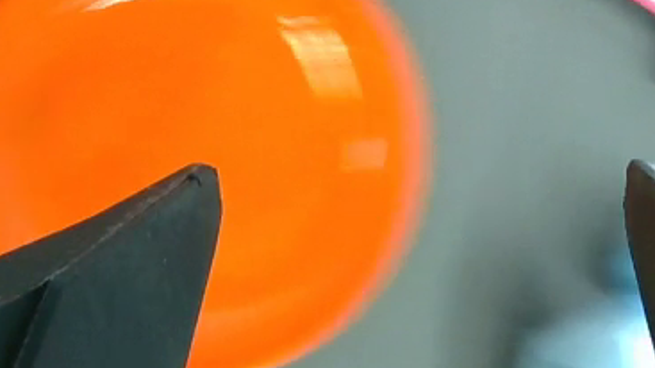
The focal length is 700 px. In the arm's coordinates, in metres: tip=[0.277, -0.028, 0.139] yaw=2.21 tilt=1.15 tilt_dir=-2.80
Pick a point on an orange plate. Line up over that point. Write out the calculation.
Orange plate: pixel (165, 38)
Going straight down, the gripper lands at: (247, 196)
Error right in the image ≈ -0.031 m
Error up in the image ≈ 0.052 m
Image right, in the arm's axes = (cos(yaw), sin(yaw)) = (cos(2.21), sin(2.21)) = (-0.597, 0.803)
Image up, in the arm's axes = (-sin(yaw), cos(yaw)) = (-0.803, -0.597)
Move = error right × image right + error up × image up = -0.031 × (-0.597, 0.803) + 0.052 × (-0.803, -0.597) = (-0.023, -0.056) m
Target = tip + move = (0.277, -0.028) + (-0.023, -0.056) = (0.254, -0.084) m
Length of the move = √((-0.023)² + (-0.056)²) = 0.061 m
Already lined up (within 0.02 m)? 0.061 ≥ 0.02, so no
